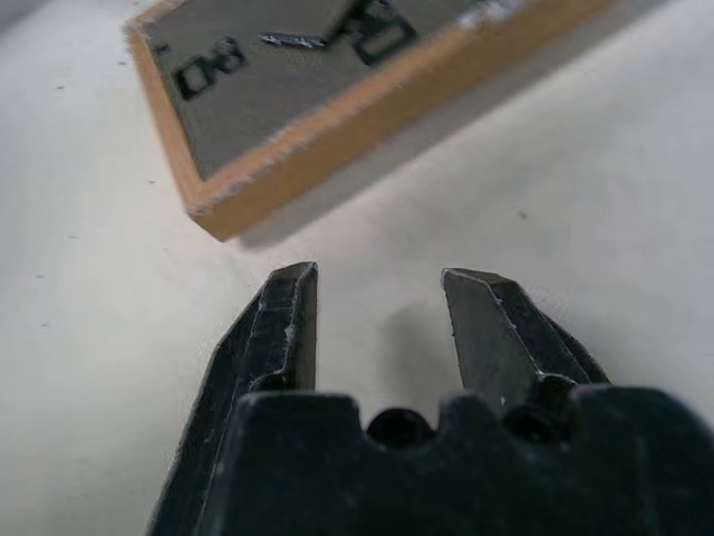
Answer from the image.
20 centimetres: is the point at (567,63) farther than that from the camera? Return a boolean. false
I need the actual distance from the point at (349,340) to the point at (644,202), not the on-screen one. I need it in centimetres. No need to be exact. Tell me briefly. The estimated distance from the point at (644,202) to the point at (349,340) is 9 centimetres.
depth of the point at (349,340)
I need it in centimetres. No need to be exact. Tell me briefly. The depth of the point at (349,340) is 13 centimetres.
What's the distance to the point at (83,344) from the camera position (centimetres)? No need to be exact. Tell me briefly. The point at (83,344) appears at a camera distance of 16 centimetres.
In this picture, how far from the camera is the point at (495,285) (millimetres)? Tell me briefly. The distance from the camera to the point at (495,285) is 88 millimetres.
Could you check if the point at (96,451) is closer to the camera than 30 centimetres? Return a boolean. true
